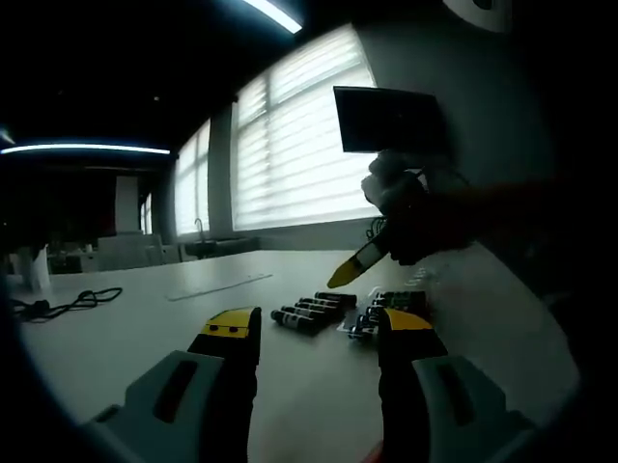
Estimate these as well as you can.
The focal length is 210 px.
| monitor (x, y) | (386, 118) |
